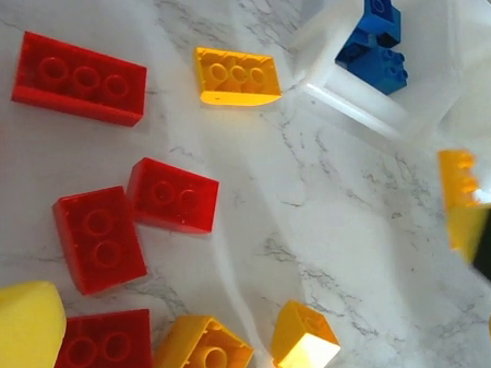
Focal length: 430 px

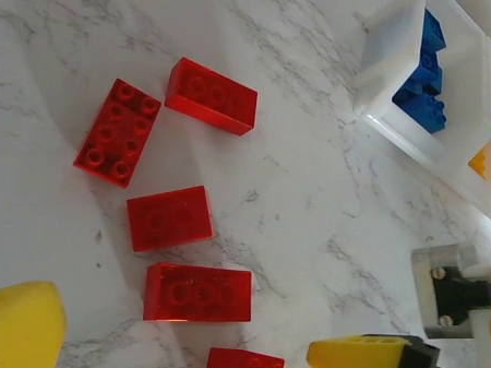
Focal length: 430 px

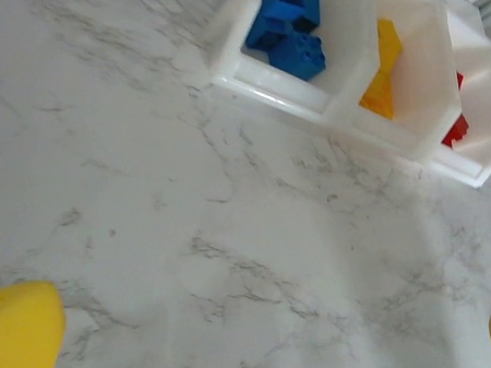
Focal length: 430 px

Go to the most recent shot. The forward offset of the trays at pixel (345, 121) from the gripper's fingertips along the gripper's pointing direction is 28.8cm.
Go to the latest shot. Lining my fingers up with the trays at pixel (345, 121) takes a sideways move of 5.9cm right.
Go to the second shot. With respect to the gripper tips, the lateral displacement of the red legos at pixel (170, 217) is 6.5cm left.
